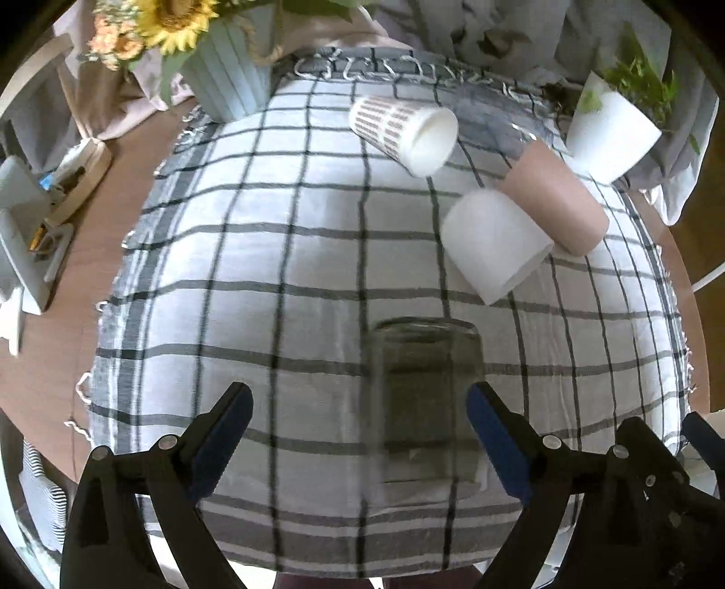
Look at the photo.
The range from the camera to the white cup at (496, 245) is 15 cm.
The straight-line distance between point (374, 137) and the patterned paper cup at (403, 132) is 4 cm.
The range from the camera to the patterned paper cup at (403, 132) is 20 cm.
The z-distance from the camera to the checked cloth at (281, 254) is 21 cm.
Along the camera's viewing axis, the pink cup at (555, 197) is 18 cm out.
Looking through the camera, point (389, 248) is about 21 cm away.
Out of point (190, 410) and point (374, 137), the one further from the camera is point (374, 137).
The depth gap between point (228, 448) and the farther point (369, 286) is 12 cm.
